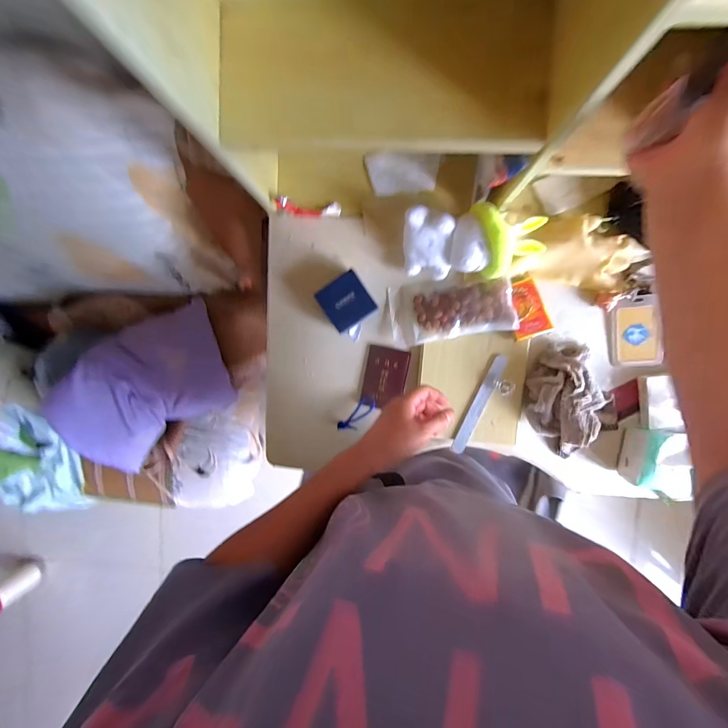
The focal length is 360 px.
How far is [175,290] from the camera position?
849 millimetres

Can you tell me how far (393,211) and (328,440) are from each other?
410 mm

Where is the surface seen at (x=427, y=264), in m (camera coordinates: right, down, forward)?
(0.101, -0.157, 0.564)

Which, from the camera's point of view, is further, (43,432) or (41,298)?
(43,432)

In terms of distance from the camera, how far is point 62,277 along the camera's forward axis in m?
0.85

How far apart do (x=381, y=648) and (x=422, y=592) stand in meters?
0.04

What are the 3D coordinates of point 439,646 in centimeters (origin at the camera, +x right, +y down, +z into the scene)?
(4.1, 15.2, 19.3)

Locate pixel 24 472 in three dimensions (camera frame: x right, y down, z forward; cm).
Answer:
(-101.0, 32.2, 105.9)

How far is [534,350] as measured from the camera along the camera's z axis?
1.942ft

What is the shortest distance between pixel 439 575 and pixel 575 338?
509 millimetres

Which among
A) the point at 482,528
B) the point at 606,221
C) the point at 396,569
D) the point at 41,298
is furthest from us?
the point at 41,298

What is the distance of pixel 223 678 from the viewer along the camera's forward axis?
21.2cm

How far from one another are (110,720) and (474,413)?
521 mm

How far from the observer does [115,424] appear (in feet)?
2.92

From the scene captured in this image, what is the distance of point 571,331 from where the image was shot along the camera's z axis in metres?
0.60

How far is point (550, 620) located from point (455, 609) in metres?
0.05

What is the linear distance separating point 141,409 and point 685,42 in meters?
1.09

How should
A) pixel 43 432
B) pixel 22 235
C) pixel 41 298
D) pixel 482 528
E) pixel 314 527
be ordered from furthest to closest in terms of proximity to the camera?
pixel 43 432 → pixel 41 298 → pixel 22 235 → pixel 314 527 → pixel 482 528

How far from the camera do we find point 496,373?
1.894 ft

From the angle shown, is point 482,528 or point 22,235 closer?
point 482,528

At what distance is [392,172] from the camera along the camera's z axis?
58.5cm

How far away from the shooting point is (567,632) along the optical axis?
0.18 metres

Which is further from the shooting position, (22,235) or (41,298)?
(41,298)
